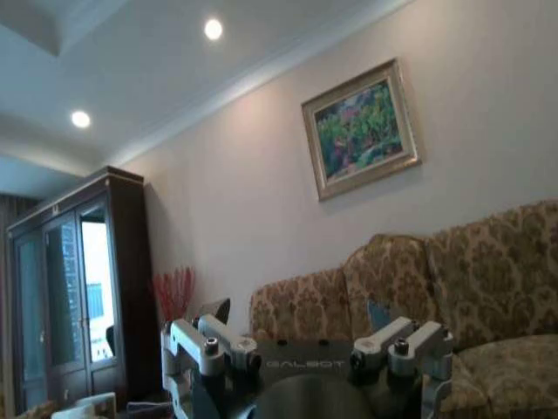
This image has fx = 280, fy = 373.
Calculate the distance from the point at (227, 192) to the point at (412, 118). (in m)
1.61 m

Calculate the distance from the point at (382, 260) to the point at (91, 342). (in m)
2.57 m

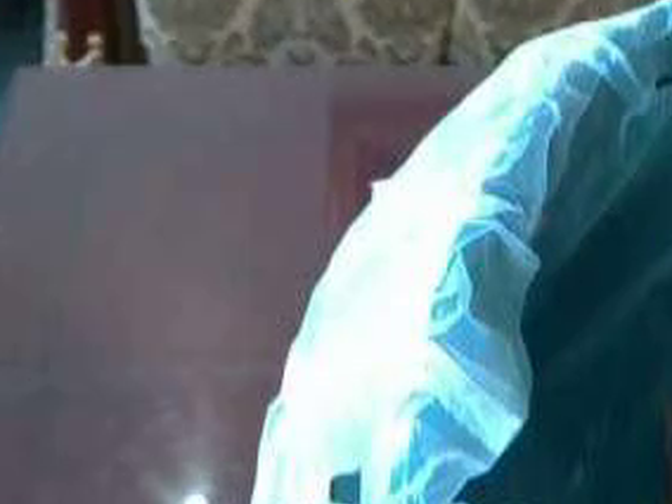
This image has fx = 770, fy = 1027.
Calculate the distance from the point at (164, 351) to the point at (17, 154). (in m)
0.27 m

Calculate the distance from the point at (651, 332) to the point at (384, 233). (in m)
0.12 m

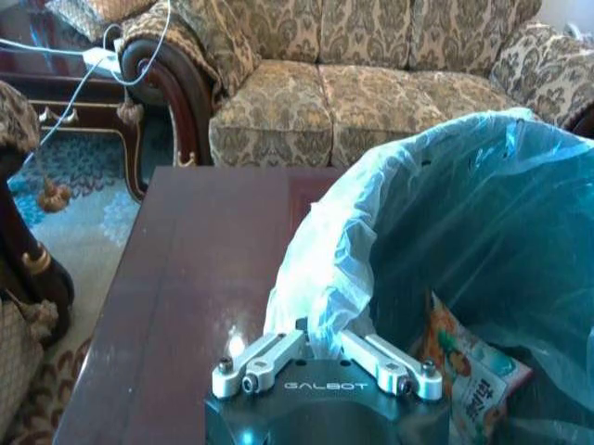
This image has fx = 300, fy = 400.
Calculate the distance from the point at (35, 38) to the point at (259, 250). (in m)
1.51 m

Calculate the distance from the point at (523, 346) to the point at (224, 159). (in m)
1.18 m

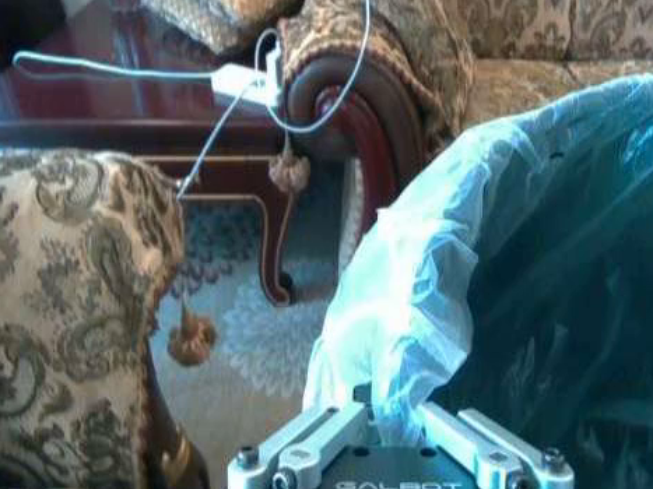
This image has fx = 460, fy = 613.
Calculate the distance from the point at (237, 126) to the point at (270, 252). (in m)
0.31 m

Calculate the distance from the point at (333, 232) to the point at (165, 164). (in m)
0.57 m

